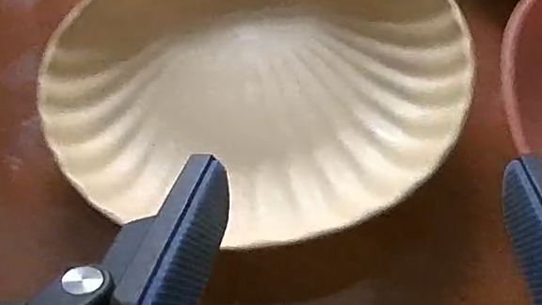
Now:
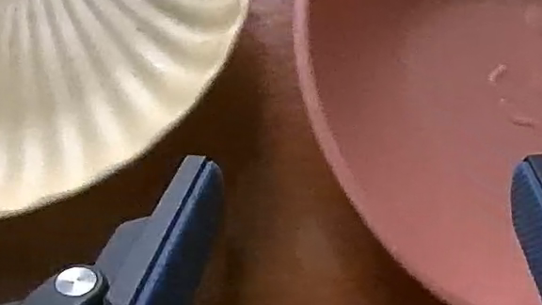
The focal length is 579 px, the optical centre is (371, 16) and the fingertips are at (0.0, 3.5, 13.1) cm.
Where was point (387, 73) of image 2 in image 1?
out of view
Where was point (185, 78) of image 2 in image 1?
[419, 146]
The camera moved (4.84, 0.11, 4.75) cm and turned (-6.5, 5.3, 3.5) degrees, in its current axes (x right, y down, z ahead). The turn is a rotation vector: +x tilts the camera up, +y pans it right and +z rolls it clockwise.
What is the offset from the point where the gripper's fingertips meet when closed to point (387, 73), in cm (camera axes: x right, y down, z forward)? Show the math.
Match in image 1: out of view, so can't triangulate
Estimated depth ≈ 16.2 cm
Right of the camera = (x − centre x) × depth ÷ focal length = (387 − 371) × 16.2 ÷ 579 = 0.4 cm
Down from the camera = (y − centre y) × depth ÷ focal length = (73 − 16) × 16.2 ÷ 579 = 1.6 cm
From the fingertips = (right, down, depth) − fingertips = (0.4, 1.6, 16.2) − (0.0, 3.5, 13.1) = (0.4, -1.9, 3.1) cm
If I closed now, would that point be between the fingertips? no
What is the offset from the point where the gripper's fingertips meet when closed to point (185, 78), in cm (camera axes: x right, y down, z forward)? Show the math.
Match in image 1: (419, 146)
Lens distortion: small
Without the rotation = (419, 146) rotated by (6.5, -5.3, -3.5) degrees = (371, 77)
Disparity in x = 371 − 185 = 186 px
Pixels from centre = 371 − 371 = 0 px
Depth = (focal length × move right − pixels from centre × move ahead) ÷ disparity = (579 × 4.84 − 0 × 4.75) ÷ 186 = (2802.36 − 0) ÷ 186 = 2802.36 ÷ 186 = 15.1 cm
Right of the camera ≈ -5.0 cm
Down from the camera ≈ 1.7 cm
From the fingertips = (right, down, depth) − fingertips = (-5.0, 1.7, 15.1) − (0.0, 3.5, 13.1) = (-5.0, -1.8, 2.0) cm
If I closed now, would that point be between the fingertips? no
